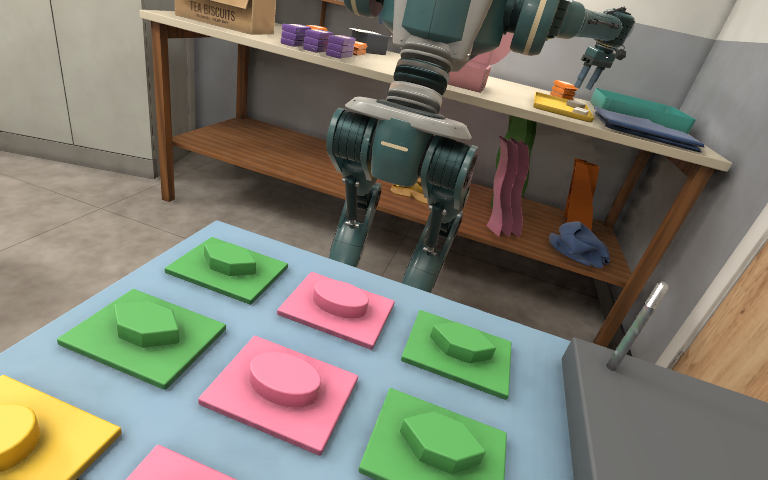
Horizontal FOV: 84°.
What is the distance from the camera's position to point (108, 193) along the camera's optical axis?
192.9cm

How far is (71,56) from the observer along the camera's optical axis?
6.090 feet

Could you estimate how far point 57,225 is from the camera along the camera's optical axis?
165.3cm

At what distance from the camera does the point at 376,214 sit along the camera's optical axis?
2.280 meters

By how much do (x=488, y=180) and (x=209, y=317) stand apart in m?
2.008

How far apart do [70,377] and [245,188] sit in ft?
6.974

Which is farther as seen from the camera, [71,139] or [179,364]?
[71,139]

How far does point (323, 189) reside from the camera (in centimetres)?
175.2

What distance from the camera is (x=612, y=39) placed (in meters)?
1.149

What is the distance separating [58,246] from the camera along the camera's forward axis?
1.547 meters

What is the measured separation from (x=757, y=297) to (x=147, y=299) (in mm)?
1272

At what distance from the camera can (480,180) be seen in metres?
2.160

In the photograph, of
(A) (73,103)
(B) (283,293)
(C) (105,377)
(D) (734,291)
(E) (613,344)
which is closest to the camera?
(C) (105,377)

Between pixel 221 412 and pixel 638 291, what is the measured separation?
1625 mm

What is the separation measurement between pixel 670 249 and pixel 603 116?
0.526 m

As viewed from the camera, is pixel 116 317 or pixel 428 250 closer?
pixel 116 317

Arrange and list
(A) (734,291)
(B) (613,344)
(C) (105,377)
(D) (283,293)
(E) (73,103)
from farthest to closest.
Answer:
(E) (73,103) → (B) (613,344) → (A) (734,291) → (D) (283,293) → (C) (105,377)

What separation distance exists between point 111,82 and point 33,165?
22.32 inches

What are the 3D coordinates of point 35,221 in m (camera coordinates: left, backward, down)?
(1.334, -1.647, -0.071)

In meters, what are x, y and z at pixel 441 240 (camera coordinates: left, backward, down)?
(-0.290, -2.170, 0.003)

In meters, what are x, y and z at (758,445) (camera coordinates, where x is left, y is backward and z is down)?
(-0.208, -0.239, 0.114)

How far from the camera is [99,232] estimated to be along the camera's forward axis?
1667 millimetres

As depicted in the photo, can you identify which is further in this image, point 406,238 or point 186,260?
point 406,238
